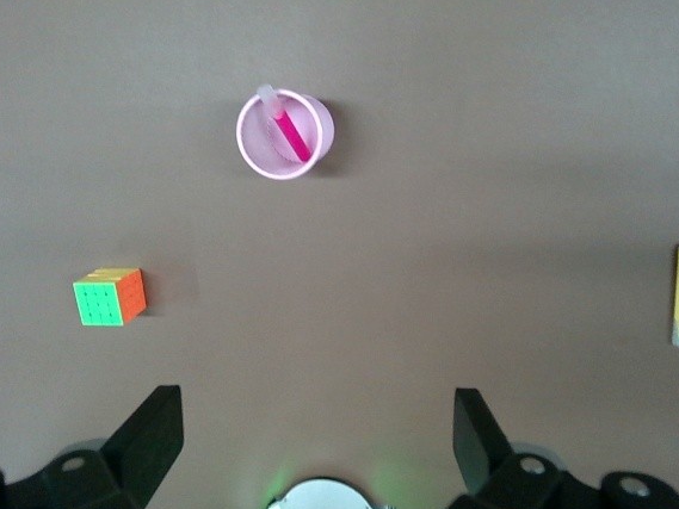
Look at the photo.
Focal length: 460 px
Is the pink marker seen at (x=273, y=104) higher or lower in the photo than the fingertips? The pink marker seen at (x=273, y=104) is higher in the photo.
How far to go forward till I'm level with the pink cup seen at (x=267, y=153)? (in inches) I'd say 15.1 in.
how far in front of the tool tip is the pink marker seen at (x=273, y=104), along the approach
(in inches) About 12.2 in, forward only.
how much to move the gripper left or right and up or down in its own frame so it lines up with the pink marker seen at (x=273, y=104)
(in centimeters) It's 6.3 cm left and 17.2 cm up in the gripper's frame.
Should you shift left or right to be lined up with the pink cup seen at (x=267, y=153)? The pink cup seen at (x=267, y=153)? left.
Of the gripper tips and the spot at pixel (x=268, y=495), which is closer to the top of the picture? The gripper tips are closer to the top edge than the spot at pixel (x=268, y=495).
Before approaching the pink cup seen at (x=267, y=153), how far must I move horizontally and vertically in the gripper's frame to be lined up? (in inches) The in-plane displacement from the gripper axis to the pink cup seen at (x=267, y=153) amounts to 3.2 in left and 5.1 in up.
